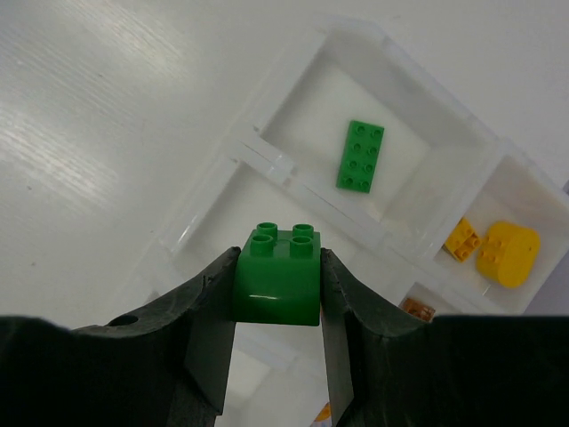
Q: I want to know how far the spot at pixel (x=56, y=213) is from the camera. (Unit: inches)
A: 11.9
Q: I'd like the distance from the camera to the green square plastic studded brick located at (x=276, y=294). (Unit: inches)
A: 4.9
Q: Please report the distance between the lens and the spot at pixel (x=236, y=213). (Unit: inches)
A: 12.9
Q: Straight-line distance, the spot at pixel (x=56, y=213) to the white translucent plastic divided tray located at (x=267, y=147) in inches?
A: 7.8
